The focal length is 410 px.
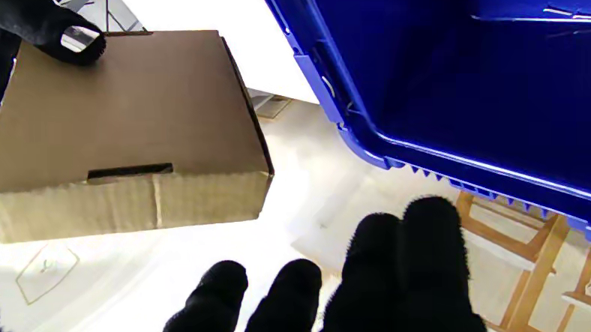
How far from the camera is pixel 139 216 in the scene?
0.147m

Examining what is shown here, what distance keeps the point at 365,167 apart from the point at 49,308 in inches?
24.80

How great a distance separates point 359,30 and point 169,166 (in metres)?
0.193

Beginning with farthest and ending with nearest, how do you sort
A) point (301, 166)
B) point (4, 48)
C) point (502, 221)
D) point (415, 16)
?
1. point (301, 166)
2. point (502, 221)
3. point (415, 16)
4. point (4, 48)

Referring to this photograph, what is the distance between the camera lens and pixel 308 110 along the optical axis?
31.50 inches

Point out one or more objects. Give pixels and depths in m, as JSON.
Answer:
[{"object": "package", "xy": [127, 128], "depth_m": 0.154}, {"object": "blue turnover box", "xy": [511, 31], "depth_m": 0.339}]

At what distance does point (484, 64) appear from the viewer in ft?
1.083

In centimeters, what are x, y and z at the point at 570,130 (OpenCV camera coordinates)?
(16.1, -2.1, 27.1)

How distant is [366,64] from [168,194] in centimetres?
20.3

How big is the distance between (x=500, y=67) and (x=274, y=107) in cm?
53.9

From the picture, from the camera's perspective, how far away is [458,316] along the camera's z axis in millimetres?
108

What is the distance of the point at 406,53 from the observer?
0.330 meters

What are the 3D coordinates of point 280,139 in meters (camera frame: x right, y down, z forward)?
(-0.032, -0.051, 0.782)

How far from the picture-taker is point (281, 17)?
25.5 cm

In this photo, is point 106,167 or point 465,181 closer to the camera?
point 106,167

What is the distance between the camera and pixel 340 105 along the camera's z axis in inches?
12.34

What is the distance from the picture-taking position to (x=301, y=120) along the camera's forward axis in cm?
79.3

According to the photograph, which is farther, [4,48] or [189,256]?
[189,256]
